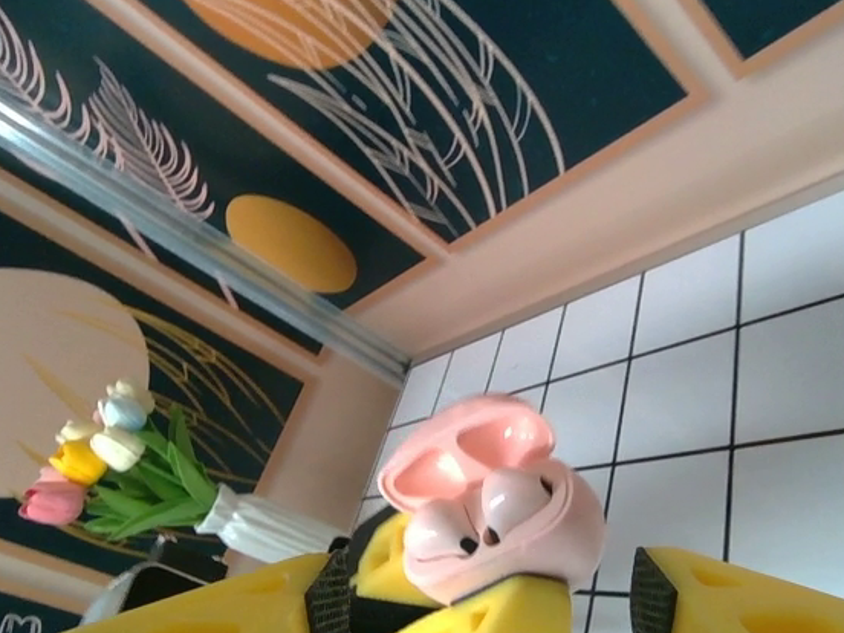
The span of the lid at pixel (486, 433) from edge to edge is 1.9 cm.
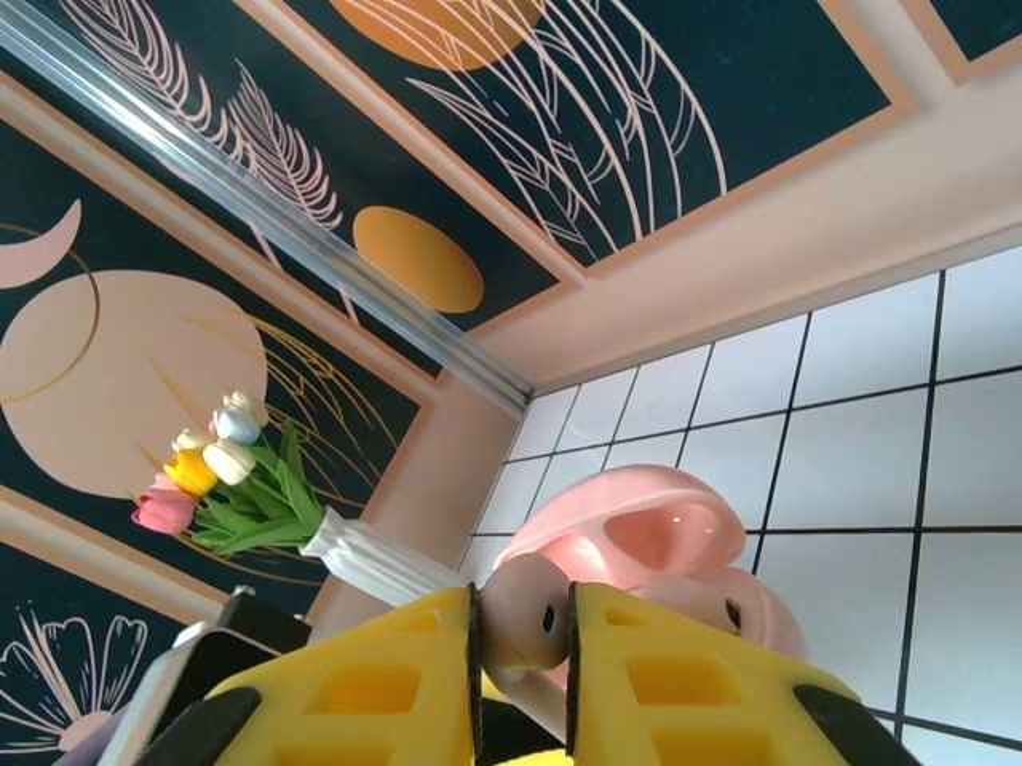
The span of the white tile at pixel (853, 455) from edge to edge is 9.0 cm.
